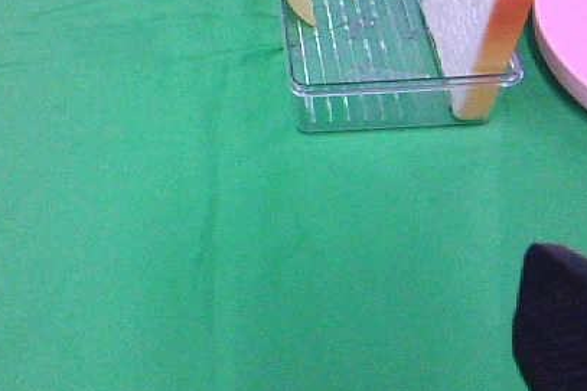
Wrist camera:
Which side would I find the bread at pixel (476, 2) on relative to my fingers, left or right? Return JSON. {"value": "right"}
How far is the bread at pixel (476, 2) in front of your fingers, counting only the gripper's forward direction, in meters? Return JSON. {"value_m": 0.289}
